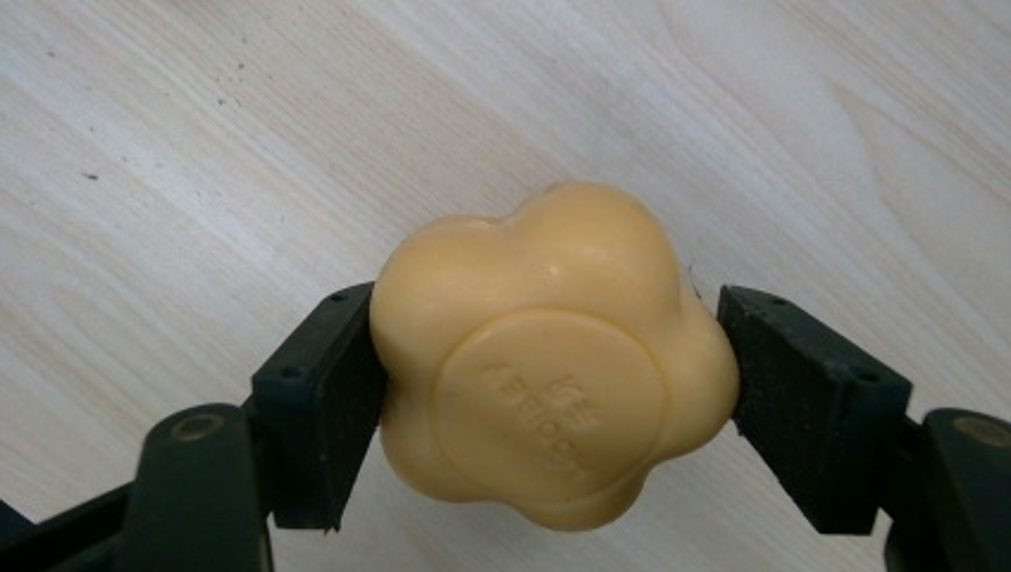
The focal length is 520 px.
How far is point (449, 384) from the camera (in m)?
0.076
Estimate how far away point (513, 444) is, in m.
0.078
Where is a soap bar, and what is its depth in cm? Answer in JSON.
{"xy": [551, 346], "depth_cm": 7.3}
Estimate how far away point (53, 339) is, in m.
0.158
